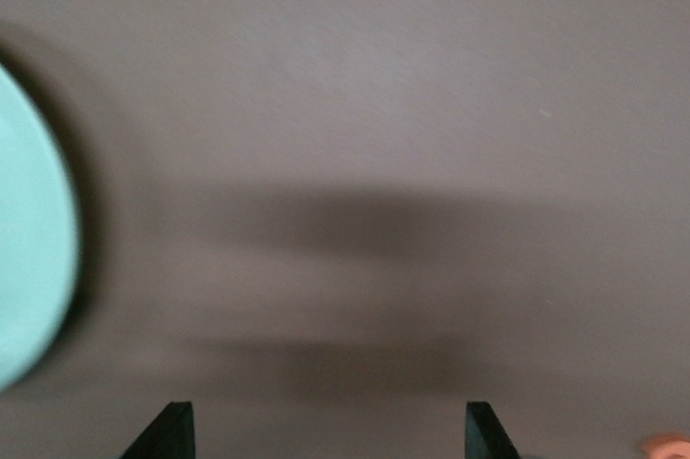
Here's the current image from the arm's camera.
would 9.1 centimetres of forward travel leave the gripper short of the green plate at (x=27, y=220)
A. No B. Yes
A. No
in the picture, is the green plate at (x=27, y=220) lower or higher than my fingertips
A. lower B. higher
B. higher
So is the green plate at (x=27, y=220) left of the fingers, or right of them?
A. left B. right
A. left
